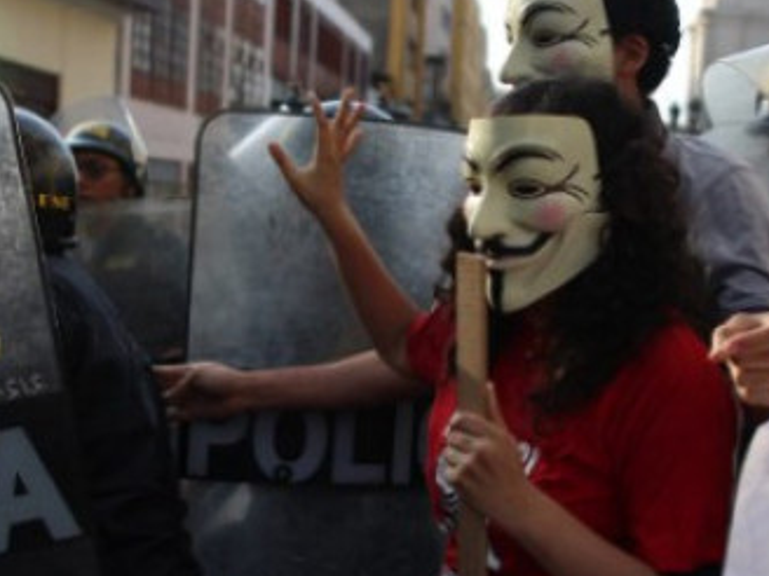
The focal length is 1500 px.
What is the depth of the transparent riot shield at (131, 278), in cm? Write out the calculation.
Endpoints: (152, 198), (153, 362)
True size ≈ 39.5 cm
Size in the image = sqrt((153 - 152)^2 + (362 - 198)^2) = 164 px
Distance from the camera = focal length * true size / size in the image = 1500 * 39.5 / 164 = 361.3 cm
